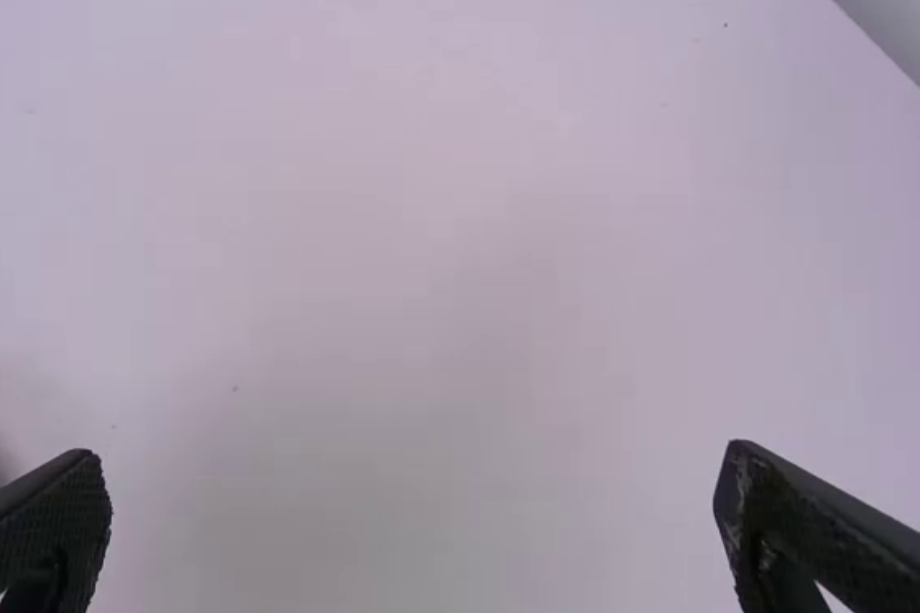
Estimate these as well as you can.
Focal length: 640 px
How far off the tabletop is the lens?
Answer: 21.1 cm.
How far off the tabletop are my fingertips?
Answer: 11.3 cm.
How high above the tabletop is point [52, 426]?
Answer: 0.0 cm.
